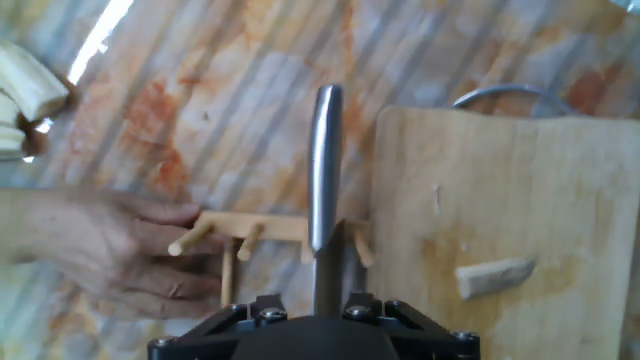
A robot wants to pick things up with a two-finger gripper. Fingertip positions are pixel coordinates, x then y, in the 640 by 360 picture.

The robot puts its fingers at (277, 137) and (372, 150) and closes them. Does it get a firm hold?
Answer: Yes

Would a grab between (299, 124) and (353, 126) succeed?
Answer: Yes

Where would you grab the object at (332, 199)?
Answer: [[291, 163], [354, 168]]

